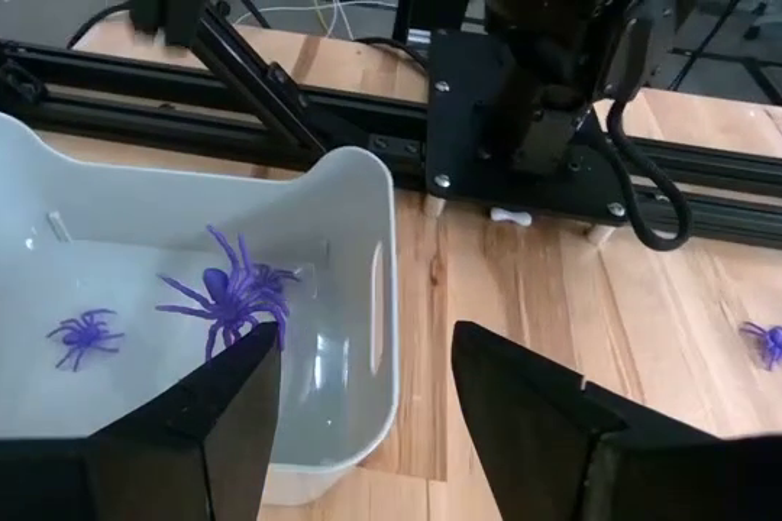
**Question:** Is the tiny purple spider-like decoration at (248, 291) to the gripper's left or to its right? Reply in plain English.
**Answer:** The tiny purple spider-like decoration at (248, 291) lies to the gripper's left.

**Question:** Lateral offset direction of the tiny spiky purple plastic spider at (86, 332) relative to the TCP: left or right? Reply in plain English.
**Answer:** Horizontally, the tiny spiky purple plastic spider at (86, 332) is offset from the gripper to the left.

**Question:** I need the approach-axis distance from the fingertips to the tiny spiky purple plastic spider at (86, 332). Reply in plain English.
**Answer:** The gripper's remaining advance to be level with the tiny spiky purple plastic spider at (86, 332) is 0.107 meters.

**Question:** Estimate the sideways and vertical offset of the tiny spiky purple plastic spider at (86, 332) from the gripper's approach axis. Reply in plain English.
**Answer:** Aligning the claw with the tiny spiky purple plastic spider at (86, 332) in the tool frame takes 0.130 meters to the left and 0.058 meters down.

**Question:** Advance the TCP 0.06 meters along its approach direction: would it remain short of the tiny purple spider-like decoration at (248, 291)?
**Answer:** yes

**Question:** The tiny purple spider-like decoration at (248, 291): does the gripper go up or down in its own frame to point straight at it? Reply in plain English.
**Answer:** To aim directly at the tiny purple spider-like decoration at (248, 291), the end effector must shift, in its own frame, down.

